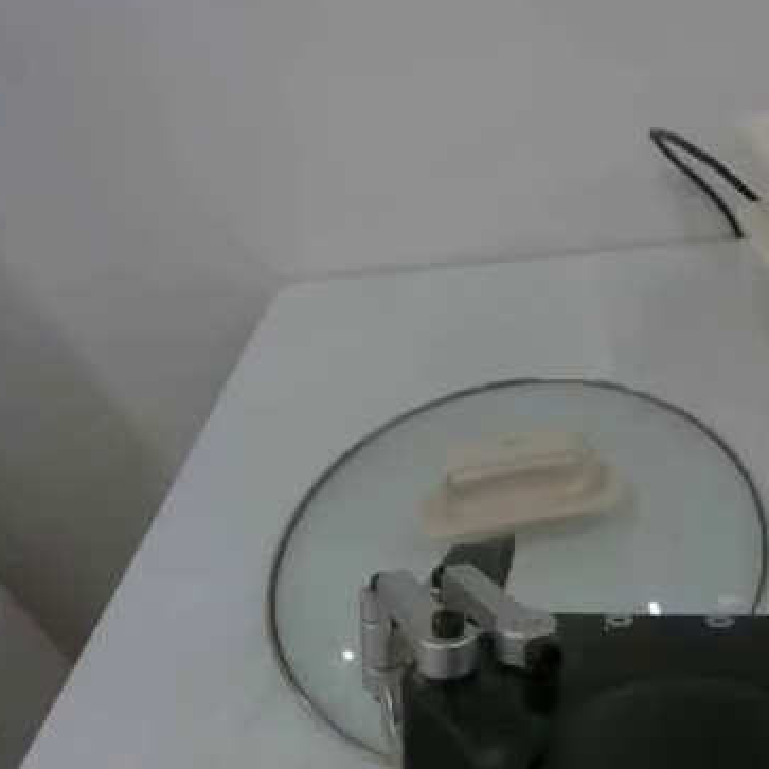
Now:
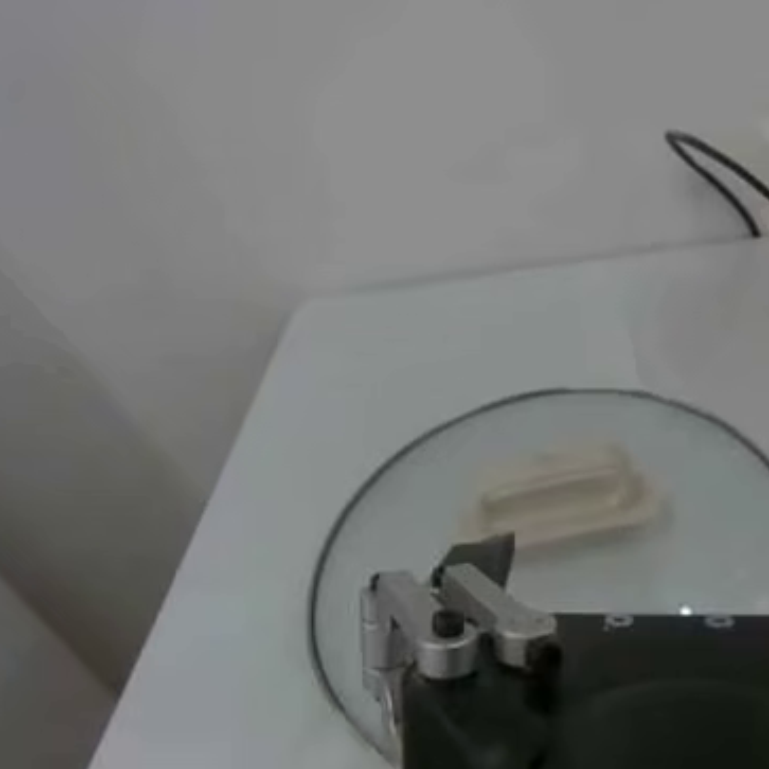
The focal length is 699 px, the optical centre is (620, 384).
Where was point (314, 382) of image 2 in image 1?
[286, 364]
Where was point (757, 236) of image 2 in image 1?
[739, 236]
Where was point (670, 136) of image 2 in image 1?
[655, 134]
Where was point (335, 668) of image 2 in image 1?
[291, 649]
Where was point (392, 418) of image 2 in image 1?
[363, 403]
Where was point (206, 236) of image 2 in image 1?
[182, 214]
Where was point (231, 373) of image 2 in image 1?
[204, 354]
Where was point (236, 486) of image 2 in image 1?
[200, 465]
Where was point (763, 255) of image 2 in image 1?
[743, 254]
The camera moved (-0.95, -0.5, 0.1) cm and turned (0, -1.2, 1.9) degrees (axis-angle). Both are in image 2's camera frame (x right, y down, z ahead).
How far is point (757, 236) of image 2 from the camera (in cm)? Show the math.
Match in image 1: (739, 236)
Lens distortion: small
Corrected for the turn = (739, 236) rotated by (0, 1.2, -1.9) degrees = (749, 231)
Shift in x = 749 - 757 = -8 px, too small to triangulate
Depth ≈ 70.7 cm
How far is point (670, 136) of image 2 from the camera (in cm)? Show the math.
Match in image 1: (655, 134)
Lens distortion: small
Corrected for the turn = (655, 134) rotated by (0, 1.2, -1.9) degrees = (661, 132)
Shift in x = 661 - 670 = -9 px, too small to triangulate
Depth ≈ 59.9 cm
